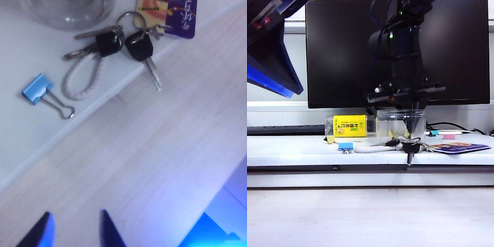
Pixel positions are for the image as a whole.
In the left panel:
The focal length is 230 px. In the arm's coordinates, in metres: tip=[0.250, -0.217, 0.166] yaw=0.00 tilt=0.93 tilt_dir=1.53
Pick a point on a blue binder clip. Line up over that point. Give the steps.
Blue binder clip: at (36, 89)
Spot straight below the gripper: (80, 225)
Error right in the image ~ -0.045 m
Error up in the image ~ 0.110 m
Image right, in the arm's axes = (cos(yaw), sin(yaw)) = (cos(0.00), sin(0.00)) = (1.000, 0.000)
Image up, in the arm's axes = (-sin(yaw), cos(yaw)) = (0.000, 1.000)
Move = error right * image right + error up * image up = -0.045 * (1.000, 0.000) + 0.110 * (0.000, 1.000) = (-0.045, 0.110) m
Goal = tip + move = (0.250, -0.217) + (-0.045, 0.110) = (0.205, -0.107) m
Length of the move = sqrt((-0.045)**2 + 0.110**2) = 0.119 m
Already lined up (within 0.02 m)? 0.119 >= 0.02, so no
